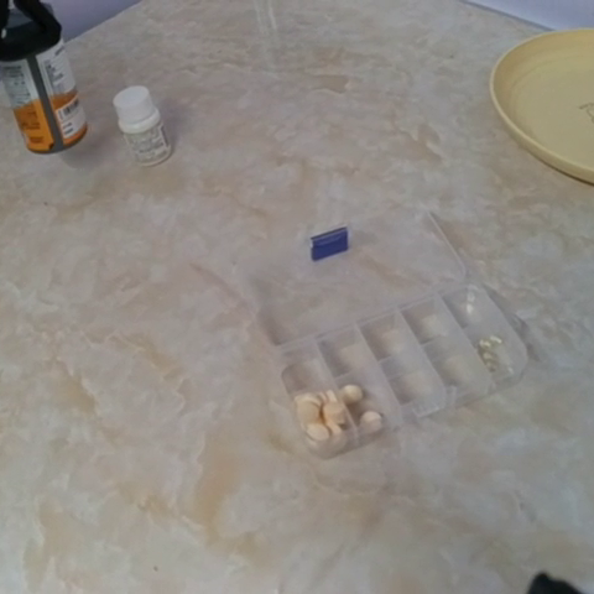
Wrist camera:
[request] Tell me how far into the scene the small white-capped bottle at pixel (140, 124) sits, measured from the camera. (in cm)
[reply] 47.4 cm
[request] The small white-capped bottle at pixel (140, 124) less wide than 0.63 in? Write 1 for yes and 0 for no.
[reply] 0
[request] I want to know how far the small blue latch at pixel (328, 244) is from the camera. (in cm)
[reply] 39.9 cm
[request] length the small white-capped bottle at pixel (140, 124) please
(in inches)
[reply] 2.6 in
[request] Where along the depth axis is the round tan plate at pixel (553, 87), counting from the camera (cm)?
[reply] 46.3 cm
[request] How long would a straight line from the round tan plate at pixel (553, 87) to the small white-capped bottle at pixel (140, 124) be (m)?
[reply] 0.332 m
